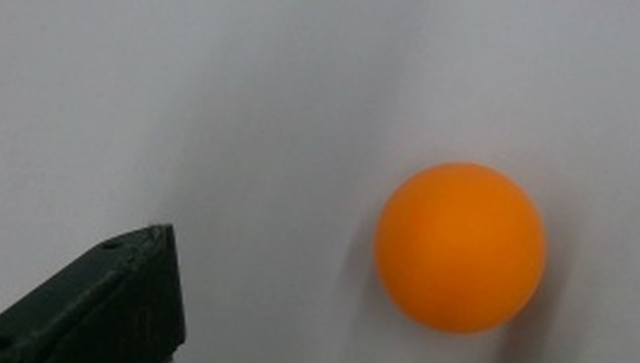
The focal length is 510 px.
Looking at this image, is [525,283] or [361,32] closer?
[525,283]

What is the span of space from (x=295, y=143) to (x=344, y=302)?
0.049 meters

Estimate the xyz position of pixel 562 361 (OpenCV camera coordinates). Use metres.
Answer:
(0.063, 0.046, 0.123)

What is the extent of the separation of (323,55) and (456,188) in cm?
7.0

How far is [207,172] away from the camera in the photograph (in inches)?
6.47

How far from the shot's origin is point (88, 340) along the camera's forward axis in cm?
6.6

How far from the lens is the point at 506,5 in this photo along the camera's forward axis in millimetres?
145

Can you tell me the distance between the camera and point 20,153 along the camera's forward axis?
0.187 meters

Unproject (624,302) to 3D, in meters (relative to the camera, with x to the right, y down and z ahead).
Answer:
(0.078, 0.031, 0.121)

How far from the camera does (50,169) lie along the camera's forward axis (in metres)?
0.182

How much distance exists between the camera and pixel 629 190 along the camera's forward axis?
12.6 centimetres

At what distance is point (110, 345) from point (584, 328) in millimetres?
110

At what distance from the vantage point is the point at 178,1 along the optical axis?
17.9 cm

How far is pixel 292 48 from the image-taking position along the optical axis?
0.163 meters

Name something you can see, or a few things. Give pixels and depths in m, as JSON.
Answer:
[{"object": "small orange plastic ball", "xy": [461, 247], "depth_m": 0.102}]

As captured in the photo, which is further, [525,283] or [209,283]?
[209,283]

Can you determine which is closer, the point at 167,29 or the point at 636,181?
the point at 636,181
